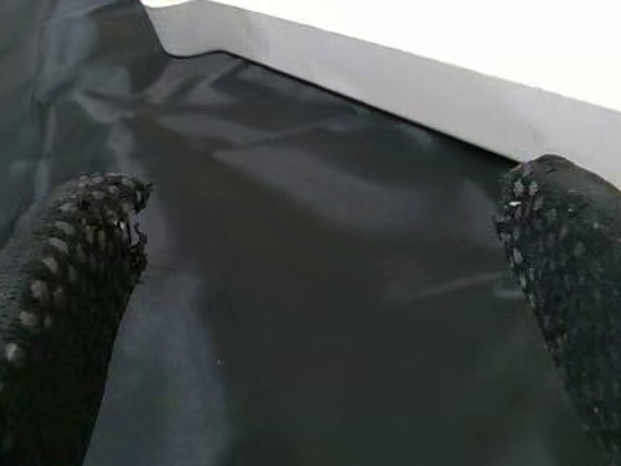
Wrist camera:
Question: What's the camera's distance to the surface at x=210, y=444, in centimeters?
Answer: 16.9 cm

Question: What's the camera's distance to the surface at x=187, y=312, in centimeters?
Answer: 20.5 cm

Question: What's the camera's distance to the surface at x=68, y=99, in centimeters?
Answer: 34.8 cm

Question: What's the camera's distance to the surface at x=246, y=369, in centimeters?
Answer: 18.4 cm

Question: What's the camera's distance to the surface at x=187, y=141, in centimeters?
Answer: 28.4 cm

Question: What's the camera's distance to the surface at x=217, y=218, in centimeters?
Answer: 23.8 cm

